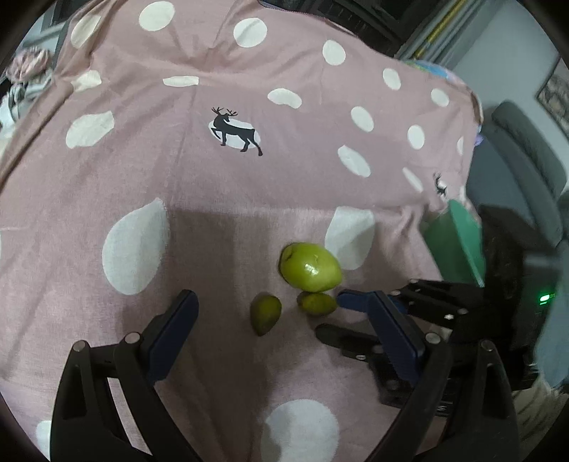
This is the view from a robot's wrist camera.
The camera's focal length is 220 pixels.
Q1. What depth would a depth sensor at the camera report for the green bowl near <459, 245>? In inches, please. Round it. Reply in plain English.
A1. I'd estimate 8 inches.

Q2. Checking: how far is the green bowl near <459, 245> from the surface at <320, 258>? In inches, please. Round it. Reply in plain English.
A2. It's about 8 inches.

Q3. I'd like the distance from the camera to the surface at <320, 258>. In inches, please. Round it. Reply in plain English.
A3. That's 6 inches.

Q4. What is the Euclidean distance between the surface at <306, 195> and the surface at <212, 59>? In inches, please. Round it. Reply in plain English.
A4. Roughly 13 inches in a straight line.

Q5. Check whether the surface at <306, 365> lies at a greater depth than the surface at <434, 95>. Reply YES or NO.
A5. NO

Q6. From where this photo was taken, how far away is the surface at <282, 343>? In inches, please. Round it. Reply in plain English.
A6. Its depth is about 6 inches.

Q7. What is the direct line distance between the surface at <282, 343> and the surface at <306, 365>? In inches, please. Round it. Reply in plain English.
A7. Looks like 1 inch.

